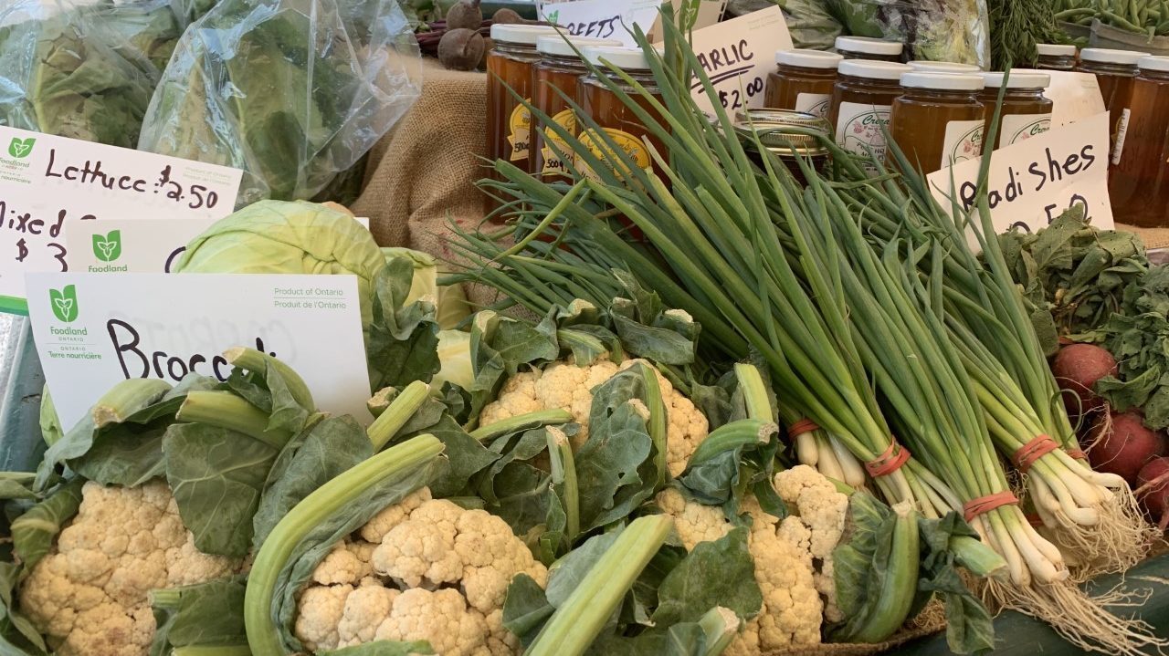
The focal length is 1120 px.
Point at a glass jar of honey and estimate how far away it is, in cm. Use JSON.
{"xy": [519, 82], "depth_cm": 103.3}
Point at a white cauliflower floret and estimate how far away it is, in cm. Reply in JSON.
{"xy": [580, 401], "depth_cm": 69.5}
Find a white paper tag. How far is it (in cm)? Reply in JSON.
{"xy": [195, 331], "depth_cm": 68.5}
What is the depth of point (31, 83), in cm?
105.0
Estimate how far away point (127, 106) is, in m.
1.110
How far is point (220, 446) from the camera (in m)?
0.602
